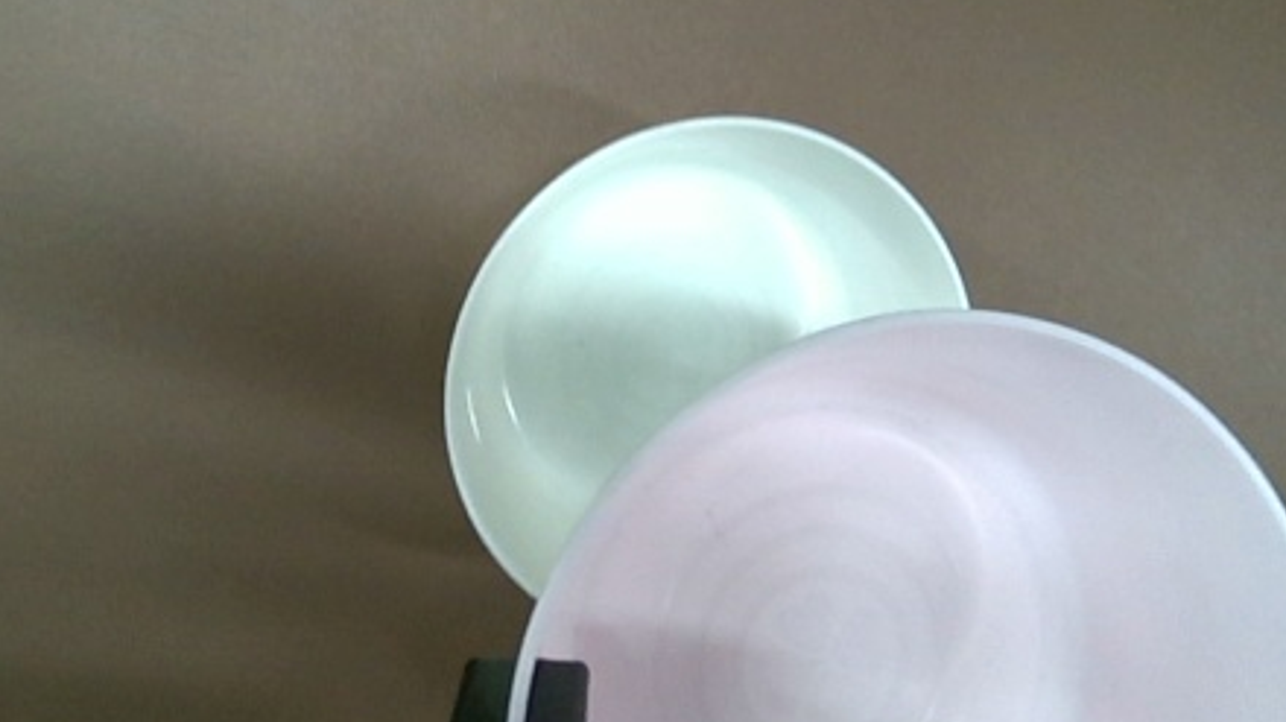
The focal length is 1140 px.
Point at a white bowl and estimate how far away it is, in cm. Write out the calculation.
Pixel: (697, 244)
Edges: (450, 448), (873, 165)
Apparent size = √((873 − 450)² + (448 − 165)²) = 509 px
Actual size ≈ 12.0 cm
Distance = focal length × actual size / apparent size = 1140 × 12.0 / 509 = 26.9 cm
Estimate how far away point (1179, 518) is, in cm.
16.1
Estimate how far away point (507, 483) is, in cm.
26.9
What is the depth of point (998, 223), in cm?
29.9
